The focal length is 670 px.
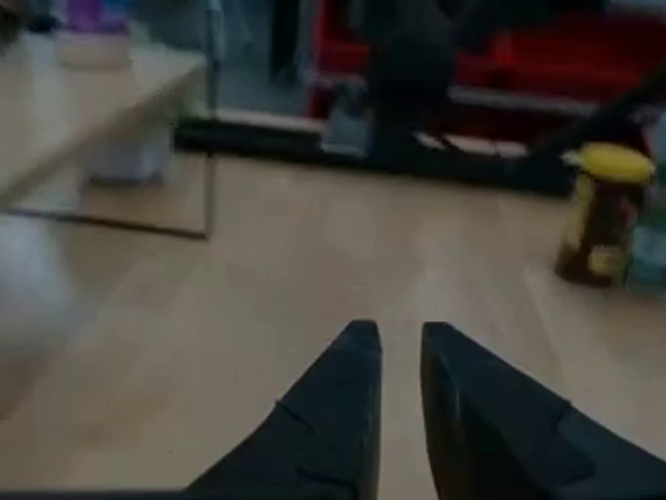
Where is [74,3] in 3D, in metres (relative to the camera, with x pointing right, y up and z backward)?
(-0.153, 0.146, -0.391)

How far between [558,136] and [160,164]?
0.42 metres

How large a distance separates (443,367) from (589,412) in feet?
1.10

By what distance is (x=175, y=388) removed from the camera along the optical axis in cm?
36.7

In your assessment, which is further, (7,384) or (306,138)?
(306,138)

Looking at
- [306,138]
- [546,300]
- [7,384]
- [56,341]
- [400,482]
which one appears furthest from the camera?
[306,138]

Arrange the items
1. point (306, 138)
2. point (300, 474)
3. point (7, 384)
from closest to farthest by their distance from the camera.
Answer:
point (300, 474), point (7, 384), point (306, 138)

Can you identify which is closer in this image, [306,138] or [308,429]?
[308,429]

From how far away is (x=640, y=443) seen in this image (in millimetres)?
365

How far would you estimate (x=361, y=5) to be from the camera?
40.2cm

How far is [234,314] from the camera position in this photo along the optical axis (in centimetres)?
44.2

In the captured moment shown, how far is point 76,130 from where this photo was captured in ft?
0.99

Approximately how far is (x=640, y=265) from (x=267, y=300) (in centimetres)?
28.9

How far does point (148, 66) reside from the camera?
43.2 cm

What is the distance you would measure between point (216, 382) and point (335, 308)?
0.370 feet

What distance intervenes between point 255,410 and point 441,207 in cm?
34.6

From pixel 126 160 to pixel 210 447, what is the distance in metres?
0.35

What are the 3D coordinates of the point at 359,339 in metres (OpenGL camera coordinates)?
(0.004, -0.013, -0.098)

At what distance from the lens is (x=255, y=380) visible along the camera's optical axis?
0.38 meters

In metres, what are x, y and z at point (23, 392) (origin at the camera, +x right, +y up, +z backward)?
(-0.163, -0.075, -0.352)

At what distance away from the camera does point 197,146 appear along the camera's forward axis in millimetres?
716

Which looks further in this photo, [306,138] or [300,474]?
[306,138]

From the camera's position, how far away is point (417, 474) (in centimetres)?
32.8
